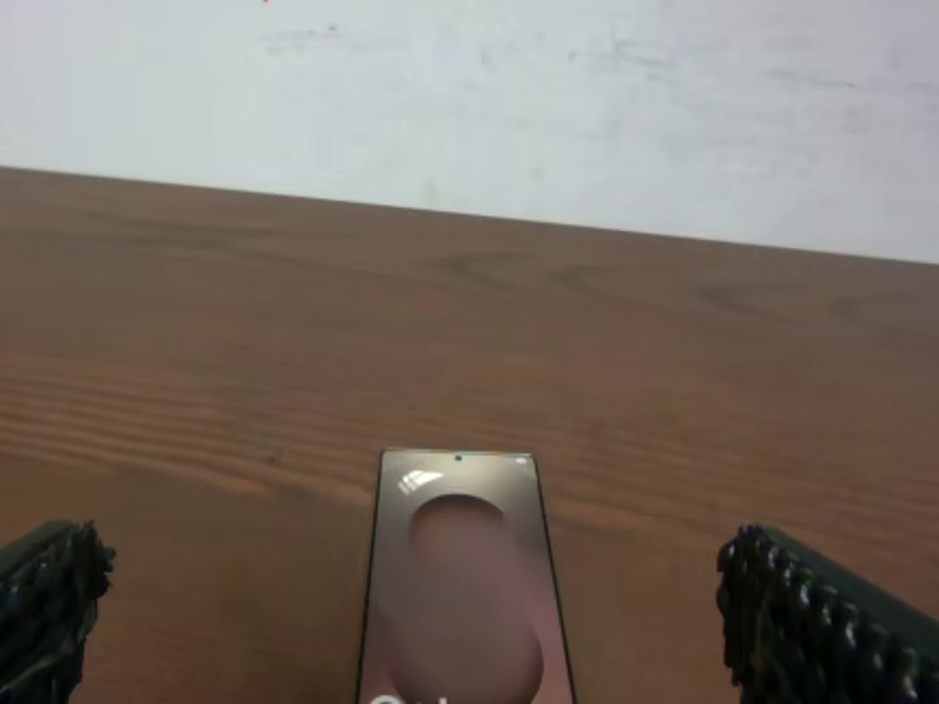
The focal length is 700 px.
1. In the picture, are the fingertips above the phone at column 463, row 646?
yes
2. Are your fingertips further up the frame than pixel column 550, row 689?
yes
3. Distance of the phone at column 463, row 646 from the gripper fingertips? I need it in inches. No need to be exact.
8
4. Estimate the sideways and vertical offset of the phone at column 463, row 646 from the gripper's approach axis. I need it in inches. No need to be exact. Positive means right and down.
1, 6
